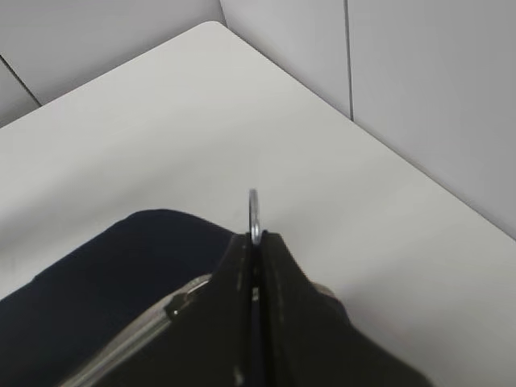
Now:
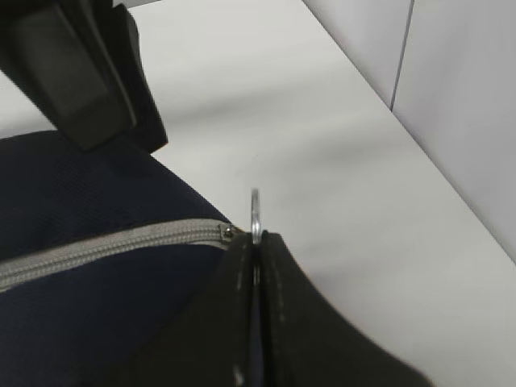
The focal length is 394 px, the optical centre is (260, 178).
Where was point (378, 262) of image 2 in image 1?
[385, 258]
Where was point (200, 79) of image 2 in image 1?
[172, 135]
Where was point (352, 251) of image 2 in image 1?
[360, 255]
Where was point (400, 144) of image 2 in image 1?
[370, 149]
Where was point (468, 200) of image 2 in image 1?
[441, 182]
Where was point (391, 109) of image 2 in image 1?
[352, 119]
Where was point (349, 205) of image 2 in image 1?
[344, 214]
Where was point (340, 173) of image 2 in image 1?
[327, 188]
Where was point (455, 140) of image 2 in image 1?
[416, 135]
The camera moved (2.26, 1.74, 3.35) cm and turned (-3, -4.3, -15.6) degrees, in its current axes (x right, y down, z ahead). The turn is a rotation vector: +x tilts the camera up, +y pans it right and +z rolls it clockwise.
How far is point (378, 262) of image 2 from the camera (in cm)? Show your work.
In image 1: (385, 258)
Lens distortion: small
With the camera's turn undone = (385, 258) rotated by (3, 4.3, 15.6) degrees = (392, 274)
Shift in x = 392 - 378 = 14 px
Pixels from centre = 392 - 260 = 132 px
Depth = (focal length * move right - pixels from centre * move ahead) / shift = (394 * 2.26 - 132 * 3.35) / 14 = (890.44 - 442.2) / 14 = 448.24 / 14 = 32.0 cm
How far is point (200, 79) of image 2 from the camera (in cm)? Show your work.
In image 1: (172, 135)
Lens distortion: small
With the camera's turn undone = (172, 135) rotated by (3, 4.3, 15.6) degrees = (219, 97)
Shift in x = 219 - 200 = 19 px
Pixels from centre = 219 - 260 = -41 px
Depth = (focal length * move right - pixels from centre * move ahead) / shift = (394 * 2.26 - (-41) * 3.35) / 19 = (890.44 - (-137.35)) / 19 = 1027.79 / 19 = 54.1 cm
